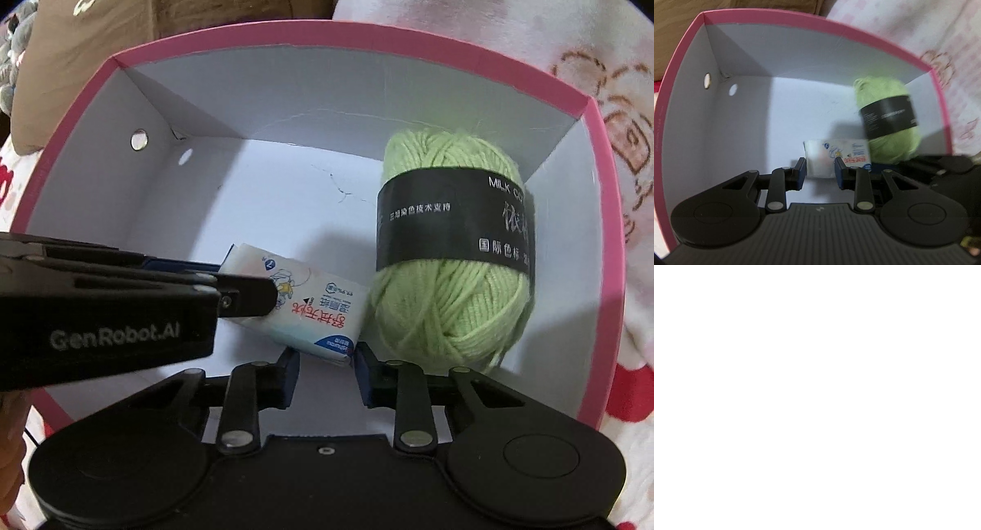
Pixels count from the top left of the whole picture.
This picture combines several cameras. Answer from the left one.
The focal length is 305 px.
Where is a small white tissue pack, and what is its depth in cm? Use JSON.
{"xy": [311, 310], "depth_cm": 14.7}
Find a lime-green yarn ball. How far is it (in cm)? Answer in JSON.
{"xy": [449, 302], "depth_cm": 10.6}
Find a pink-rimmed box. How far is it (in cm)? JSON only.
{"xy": [327, 34], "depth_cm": 10.1}
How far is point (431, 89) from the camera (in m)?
0.115
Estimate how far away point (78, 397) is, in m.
0.187
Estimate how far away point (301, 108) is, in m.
0.162
